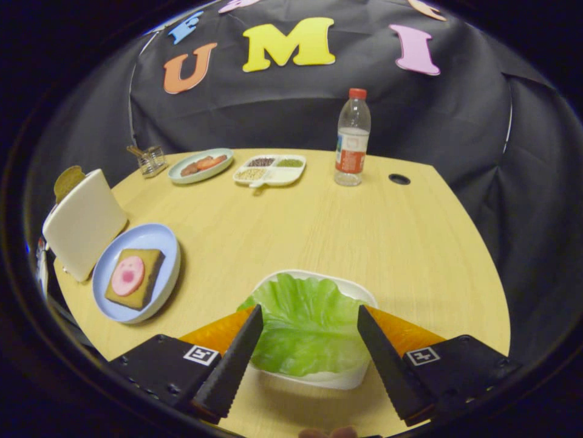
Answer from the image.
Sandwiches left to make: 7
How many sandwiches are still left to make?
There are 7 sandwiches left to make.

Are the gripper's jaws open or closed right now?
They are open.

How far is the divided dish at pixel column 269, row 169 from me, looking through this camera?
46.0 centimeters

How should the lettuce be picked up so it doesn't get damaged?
Pinch it gently with light pressure, since the leaf can tear or bruise easily.

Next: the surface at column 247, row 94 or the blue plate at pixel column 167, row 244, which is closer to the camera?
The blue plate at pixel column 167, row 244

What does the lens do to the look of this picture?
It gives a wide fisheye view with curved edges and dark, rounded corners.

